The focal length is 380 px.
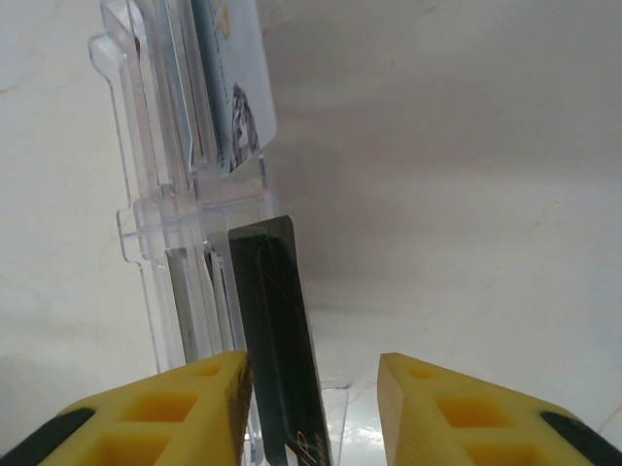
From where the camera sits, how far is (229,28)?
0.354ft

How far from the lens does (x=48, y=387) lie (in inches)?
9.22

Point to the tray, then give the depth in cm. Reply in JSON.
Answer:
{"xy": [147, 233], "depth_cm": 21.8}

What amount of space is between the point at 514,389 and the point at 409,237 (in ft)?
0.30

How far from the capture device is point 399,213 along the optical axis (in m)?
0.19

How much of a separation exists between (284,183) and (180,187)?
2.22 inches

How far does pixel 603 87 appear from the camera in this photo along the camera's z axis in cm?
17.5

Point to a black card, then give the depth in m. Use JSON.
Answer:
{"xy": [276, 320], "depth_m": 0.106}

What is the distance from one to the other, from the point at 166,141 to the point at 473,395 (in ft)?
0.65

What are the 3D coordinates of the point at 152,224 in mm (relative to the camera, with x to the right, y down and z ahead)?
(-89, -5, 217)

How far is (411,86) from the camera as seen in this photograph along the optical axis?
0.19m

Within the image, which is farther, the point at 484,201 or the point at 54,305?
the point at 54,305

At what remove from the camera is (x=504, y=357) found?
7.40 inches

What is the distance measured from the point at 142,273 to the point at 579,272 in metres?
0.23

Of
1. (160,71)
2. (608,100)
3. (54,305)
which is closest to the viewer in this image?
(608,100)

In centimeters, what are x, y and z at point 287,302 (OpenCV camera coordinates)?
(-0.6, 1.9, 10.2)

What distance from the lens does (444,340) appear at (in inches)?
7.57

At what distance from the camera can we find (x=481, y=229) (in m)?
0.19

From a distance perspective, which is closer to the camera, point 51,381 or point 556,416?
point 556,416
